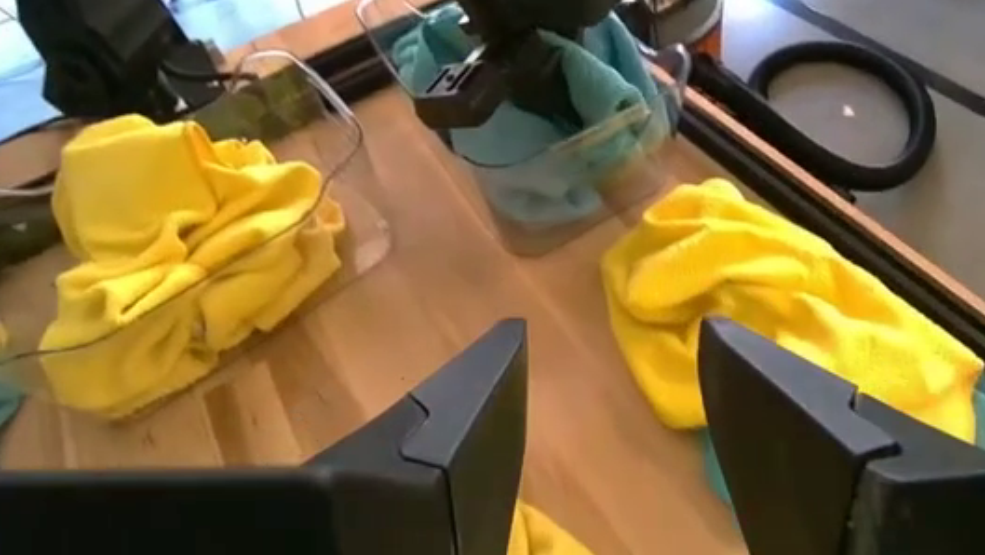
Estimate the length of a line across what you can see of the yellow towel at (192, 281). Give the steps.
True size ~ 17.2 cm
Endpoints: (184, 386), (204, 132)
Size in the image = sqrt((204 - 184)**2 + (386 - 132)**2) = 255 px
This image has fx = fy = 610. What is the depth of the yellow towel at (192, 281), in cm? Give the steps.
Distance = focal length * true size / size in the image = 610 * 17.2 / 255 = 41.1 cm
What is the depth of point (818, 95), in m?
1.754
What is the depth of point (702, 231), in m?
0.372
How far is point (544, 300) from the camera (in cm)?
42.4
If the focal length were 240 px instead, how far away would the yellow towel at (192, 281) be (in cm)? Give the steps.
Distance = focal length * true size / size in the image = 240 * 17.2 / 255 = 16.2 cm
